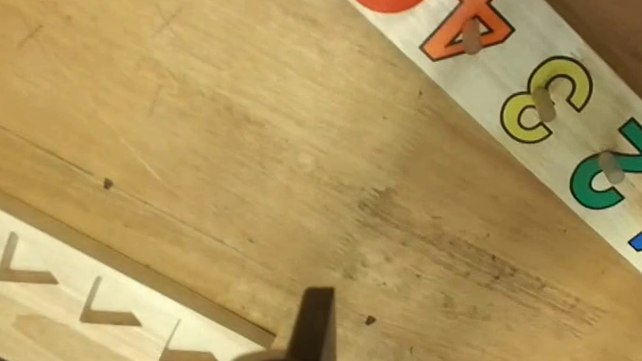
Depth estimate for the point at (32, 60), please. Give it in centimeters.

32.1 cm

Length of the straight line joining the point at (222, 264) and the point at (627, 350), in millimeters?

217 mm

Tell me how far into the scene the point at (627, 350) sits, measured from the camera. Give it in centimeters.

31.6 cm

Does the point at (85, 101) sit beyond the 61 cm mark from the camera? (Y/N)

N

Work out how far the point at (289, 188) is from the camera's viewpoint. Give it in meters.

0.320 m

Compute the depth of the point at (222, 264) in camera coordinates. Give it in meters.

0.346 m

